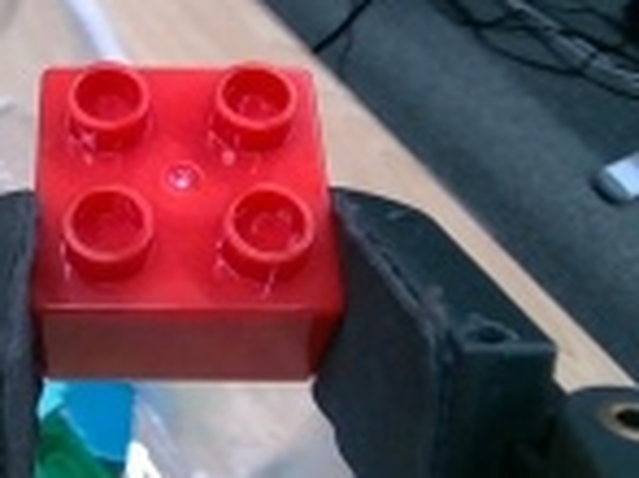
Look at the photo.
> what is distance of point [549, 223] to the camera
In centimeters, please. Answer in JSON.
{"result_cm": 165.8}
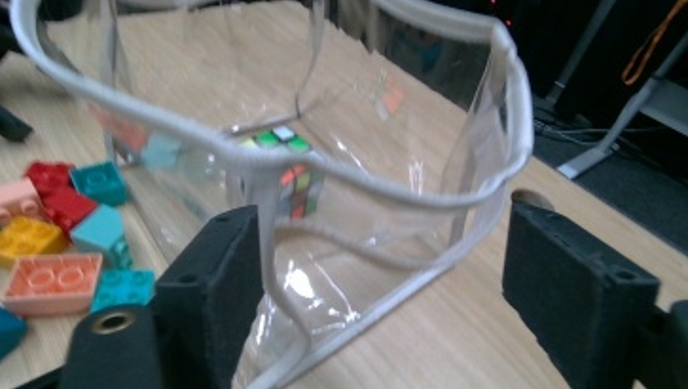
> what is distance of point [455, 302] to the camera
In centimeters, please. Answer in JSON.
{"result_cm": 32.6}
